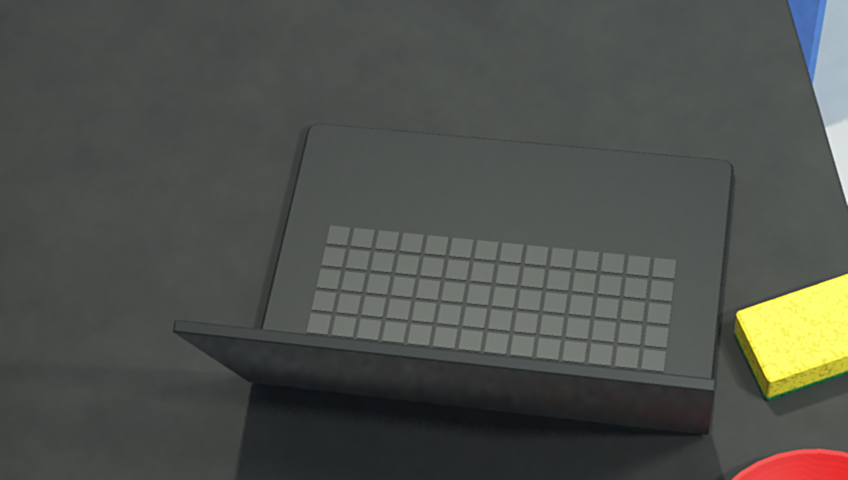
**Please tell me the depth of the surface at x=539, y=164 as seen from the camera. Measure in cm.**
137

**Please tell me the depth of the surface at x=489, y=462 as seen from the camera. Measure in cm.**
126

**Please tell me the depth of the surface at x=217, y=42 as seen from the camera. Measure in cm.**
147

**Please tell me the depth of the surface at x=717, y=299 as seen from the camera. Measure in cm.**
130

**Please tell me the depth of the surface at x=485, y=368 as seen from the camera. Measure in cm.**
108

**Please tell me the depth of the surface at x=572, y=355 as seen from the camera. Measure in cm.**
128

